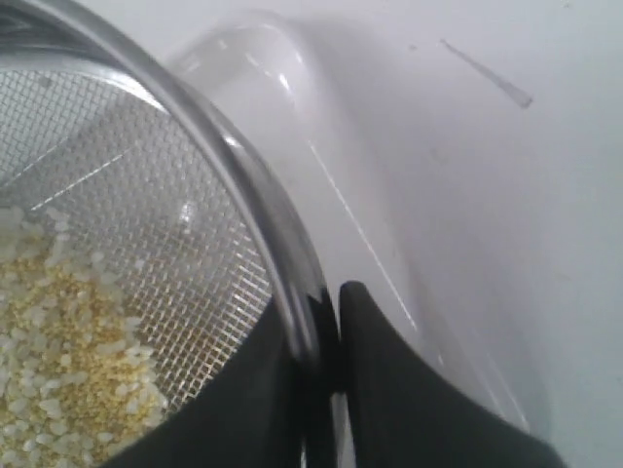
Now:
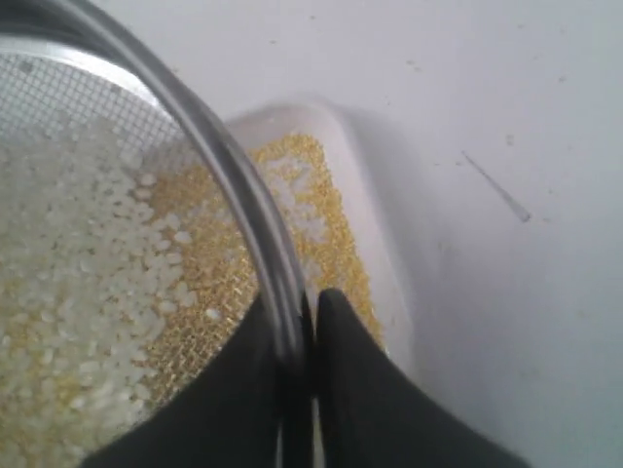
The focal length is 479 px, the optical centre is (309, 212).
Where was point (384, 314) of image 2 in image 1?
[373, 247]
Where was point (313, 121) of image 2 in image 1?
[266, 42]
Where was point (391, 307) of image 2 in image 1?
[381, 238]
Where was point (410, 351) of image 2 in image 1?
[406, 282]
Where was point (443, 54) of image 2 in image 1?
out of view
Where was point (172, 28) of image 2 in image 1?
out of view
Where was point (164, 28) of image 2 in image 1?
out of view
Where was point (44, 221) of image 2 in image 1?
out of view
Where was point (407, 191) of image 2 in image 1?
[382, 107]
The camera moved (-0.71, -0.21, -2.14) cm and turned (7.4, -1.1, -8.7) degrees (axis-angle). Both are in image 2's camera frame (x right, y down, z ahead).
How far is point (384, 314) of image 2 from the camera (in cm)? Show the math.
Match in image 1: (373, 247)
Lens distortion: small
Corrected for the turn = (373, 247) rotated by (-7.4, 1.1, 8.7) degrees = (373, 320)
Shift in x = 373 − 384 = -11 px
Pixels from centre = 373 − 309 = 64 px
Depth = (focal length × move right − pixels from centre × move ahead) / shift = (479 × (-0.71) − 64 × (-2.14)) / (-11) = (-340.09 − (-136.96)) / (-11) = -203.13 / (-11) = 18.5 cm
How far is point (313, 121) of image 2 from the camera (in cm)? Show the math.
Match in image 1: (266, 42)
Lens distortion: small
Corrected for the turn = (266, 42) rotated by (-7.4, 1.1, 8.7) degrees = (297, 105)
Shift in x = 297 − 313 = -16 px
Pixels from centre = 297 − 309 = -12 px
Depth = (focal length × move right − pixels from centre × move ahead) / shift = (479 × (-0.71) − (-12) × (-2.14)) / (-16) = (-340.09 − 25.68) / (-16) = -365.77 / (-16) = 22.9 cm
